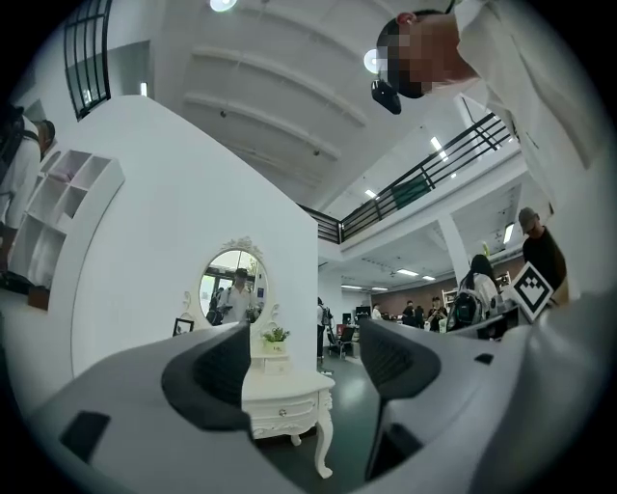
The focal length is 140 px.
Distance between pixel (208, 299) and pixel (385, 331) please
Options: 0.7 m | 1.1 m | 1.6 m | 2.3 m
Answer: 1.1 m
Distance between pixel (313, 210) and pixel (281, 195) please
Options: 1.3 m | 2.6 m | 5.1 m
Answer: 2.6 m
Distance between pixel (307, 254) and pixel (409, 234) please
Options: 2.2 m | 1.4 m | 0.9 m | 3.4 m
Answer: 2.2 m
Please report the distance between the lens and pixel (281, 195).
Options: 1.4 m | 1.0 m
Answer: 1.4 m
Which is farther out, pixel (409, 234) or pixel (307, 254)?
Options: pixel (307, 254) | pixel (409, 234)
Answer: pixel (409, 234)
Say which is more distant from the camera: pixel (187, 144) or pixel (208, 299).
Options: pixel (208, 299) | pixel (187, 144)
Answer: pixel (187, 144)
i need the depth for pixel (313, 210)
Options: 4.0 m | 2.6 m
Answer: 4.0 m
